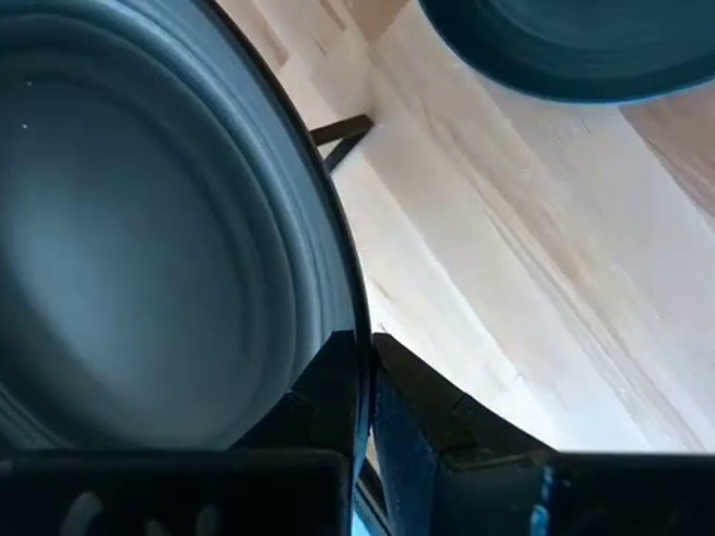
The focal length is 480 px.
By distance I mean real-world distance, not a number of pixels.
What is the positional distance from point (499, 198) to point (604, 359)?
0.11 meters

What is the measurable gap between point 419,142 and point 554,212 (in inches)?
3.64

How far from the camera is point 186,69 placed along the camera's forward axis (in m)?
0.11

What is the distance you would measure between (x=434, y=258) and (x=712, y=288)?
5.94 inches

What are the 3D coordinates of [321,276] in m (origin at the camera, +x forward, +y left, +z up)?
(0.115, 0.009, -0.002)

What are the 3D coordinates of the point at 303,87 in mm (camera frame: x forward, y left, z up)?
(347, 40, 131)

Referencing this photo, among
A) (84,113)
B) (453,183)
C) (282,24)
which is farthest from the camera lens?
(282,24)

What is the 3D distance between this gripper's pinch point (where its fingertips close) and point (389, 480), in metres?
0.03

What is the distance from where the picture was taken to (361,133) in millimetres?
325

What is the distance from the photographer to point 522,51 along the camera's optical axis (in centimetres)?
24.2

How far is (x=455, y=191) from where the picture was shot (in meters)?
0.31

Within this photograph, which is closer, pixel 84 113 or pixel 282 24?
pixel 84 113

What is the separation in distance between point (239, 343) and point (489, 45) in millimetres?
197

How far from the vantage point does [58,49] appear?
0.12 meters

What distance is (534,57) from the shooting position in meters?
0.24

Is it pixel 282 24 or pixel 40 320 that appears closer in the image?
pixel 40 320

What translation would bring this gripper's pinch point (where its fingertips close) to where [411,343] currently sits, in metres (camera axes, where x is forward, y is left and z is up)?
(0.261, -0.038, -0.037)

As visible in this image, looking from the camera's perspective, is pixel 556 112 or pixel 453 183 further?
pixel 453 183

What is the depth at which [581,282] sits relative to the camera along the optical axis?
283mm

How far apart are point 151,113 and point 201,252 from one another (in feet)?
0.13

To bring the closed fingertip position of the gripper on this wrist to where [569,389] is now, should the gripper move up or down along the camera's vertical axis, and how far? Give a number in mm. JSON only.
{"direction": "down", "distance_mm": 56}

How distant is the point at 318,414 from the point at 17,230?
5.55 inches

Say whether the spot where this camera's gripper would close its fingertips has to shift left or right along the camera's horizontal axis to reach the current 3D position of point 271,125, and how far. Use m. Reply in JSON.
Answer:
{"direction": "left", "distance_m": 0.021}

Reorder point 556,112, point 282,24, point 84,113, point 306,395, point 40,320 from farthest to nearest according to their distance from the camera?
1. point 282,24
2. point 556,112
3. point 40,320
4. point 84,113
5. point 306,395

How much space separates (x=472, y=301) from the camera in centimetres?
32.8

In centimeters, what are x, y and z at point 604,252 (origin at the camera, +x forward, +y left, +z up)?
(27.0, -13.3, 0.8)

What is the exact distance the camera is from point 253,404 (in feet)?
0.47
